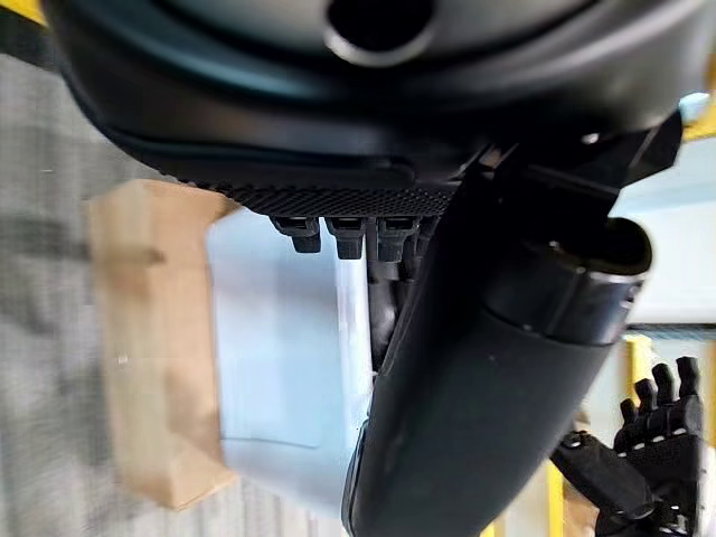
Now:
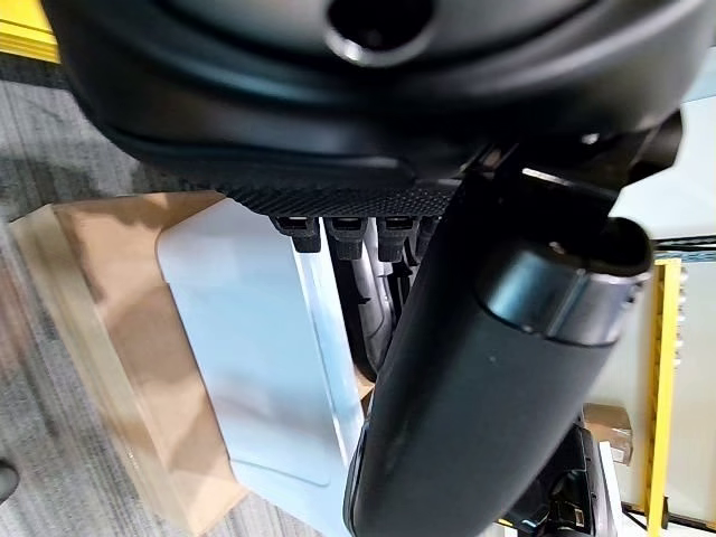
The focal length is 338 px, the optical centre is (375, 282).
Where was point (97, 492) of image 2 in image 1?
[81, 464]
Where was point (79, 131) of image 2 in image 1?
hidden
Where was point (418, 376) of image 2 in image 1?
on the gripper
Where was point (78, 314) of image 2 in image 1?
[129, 274]
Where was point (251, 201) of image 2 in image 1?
on the gripper
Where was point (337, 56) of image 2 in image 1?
on the gripper
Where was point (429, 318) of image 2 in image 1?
on the gripper
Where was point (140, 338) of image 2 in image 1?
[176, 300]
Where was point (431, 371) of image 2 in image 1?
on the gripper
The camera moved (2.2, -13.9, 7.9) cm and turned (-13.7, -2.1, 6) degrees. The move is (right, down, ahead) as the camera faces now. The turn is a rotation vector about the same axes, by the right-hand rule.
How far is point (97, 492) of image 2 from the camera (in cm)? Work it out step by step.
Same point in image 1: (81, 464)
Lens distortion: small
With the camera's turn undone = (81, 464) rotated by (13.7, 2.1, -6) degrees = (143, 391)
Parallax in y = 391 − 492 = -101 px
Pixels from centre = 391 − 282 = 109 px
Depth = (focal length × move down − pixels from centre × move ahead) / parallax = (338 × (-13.9) − 109 × 7.9) / (-101) = (-4698.2 − 861.1) / (-101) = -5559.3 / (-101) = 55.0 cm
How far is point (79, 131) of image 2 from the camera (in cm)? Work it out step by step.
Same point in image 1: hidden, so can't triangulate
Depth ≈ 53.4 cm
